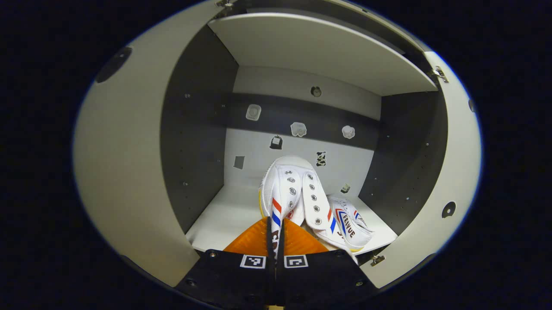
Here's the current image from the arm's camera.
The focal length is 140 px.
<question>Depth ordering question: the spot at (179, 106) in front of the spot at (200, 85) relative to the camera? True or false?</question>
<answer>true</answer>
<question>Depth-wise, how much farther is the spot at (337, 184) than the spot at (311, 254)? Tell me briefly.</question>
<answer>13.7 inches.</answer>
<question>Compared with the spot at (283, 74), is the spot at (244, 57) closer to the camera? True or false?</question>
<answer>true</answer>
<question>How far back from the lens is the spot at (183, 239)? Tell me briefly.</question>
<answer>Looks like 5.6 inches.</answer>
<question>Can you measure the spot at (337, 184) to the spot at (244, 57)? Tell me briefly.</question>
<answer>Straight line: 19.7 inches.</answer>
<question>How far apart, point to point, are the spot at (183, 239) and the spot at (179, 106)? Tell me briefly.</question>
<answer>About 8.9 inches.</answer>
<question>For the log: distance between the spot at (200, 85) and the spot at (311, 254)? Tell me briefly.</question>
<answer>The distance is about 10.6 inches.</answer>
